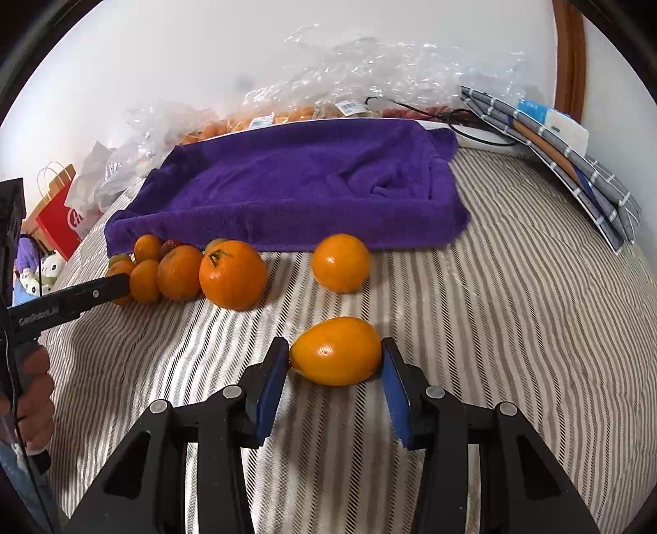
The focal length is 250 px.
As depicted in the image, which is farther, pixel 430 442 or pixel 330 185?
pixel 330 185

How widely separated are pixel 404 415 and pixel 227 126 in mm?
531

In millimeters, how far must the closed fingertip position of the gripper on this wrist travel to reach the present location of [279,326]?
36

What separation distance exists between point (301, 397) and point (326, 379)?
0.02 m

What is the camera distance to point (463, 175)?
0.24 m

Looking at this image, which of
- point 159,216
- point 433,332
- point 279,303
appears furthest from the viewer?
point 159,216

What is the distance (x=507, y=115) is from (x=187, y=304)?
410 mm

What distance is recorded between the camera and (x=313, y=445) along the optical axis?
0.10m

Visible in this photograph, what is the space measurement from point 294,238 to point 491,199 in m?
0.19

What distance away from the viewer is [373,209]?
15.0 centimetres

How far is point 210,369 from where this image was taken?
0.13 m

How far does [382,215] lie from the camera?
0.494ft

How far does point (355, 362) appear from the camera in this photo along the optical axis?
9.9 cm

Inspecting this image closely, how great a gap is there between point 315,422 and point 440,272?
0.382 feet

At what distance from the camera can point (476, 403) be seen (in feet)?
0.33

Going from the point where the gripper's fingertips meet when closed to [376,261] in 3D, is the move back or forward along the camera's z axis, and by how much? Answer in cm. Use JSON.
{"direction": "forward", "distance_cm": 3.8}

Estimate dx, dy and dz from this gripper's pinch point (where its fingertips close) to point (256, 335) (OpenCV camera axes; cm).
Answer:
(-4.6, -0.4, 1.1)

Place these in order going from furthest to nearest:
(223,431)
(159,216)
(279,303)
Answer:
(159,216)
(279,303)
(223,431)

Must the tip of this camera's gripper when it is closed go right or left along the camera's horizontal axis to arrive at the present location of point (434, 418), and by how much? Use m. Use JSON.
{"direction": "right", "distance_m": 0.029}

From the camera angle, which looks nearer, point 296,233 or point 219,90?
point 296,233

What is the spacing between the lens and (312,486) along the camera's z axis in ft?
0.28

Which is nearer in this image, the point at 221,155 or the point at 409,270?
the point at 409,270

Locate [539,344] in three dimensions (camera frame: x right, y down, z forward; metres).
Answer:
(0.124, 0.039, 0.111)

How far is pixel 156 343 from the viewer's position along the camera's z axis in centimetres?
14.1

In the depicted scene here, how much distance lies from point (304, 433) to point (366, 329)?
0.190 feet

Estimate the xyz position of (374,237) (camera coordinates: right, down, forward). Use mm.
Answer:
(26, -27, 161)

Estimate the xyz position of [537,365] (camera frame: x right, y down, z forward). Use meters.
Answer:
(0.117, 0.049, 0.103)
